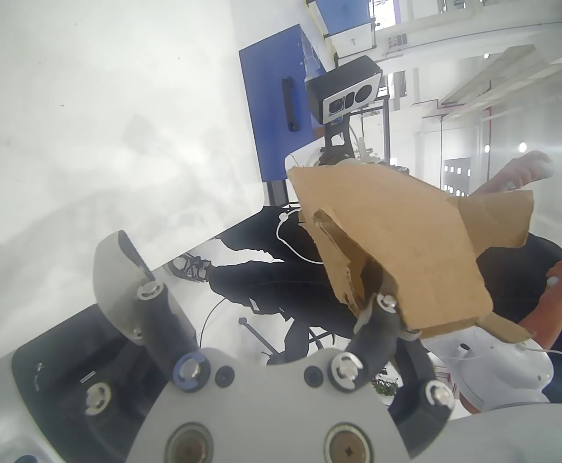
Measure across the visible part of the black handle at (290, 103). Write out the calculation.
Physical span ≈ 14.6 cm
Edges: (287, 77), (294, 131)
Apparent span = sqrt((294 - 287)^2 + (131 - 77)^2) = 54 px
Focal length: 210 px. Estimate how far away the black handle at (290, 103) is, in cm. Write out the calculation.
Depth = focal length * physical span / apparent span = 210 * 14.6 / 54 = 56.8 cm
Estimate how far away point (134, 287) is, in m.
0.078
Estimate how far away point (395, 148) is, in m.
6.549
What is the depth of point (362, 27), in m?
4.064
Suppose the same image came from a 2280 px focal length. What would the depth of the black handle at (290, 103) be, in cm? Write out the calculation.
Depth = focal length * physical span / apparent span = 2280 * 14.6 / 54 = 616.4 cm
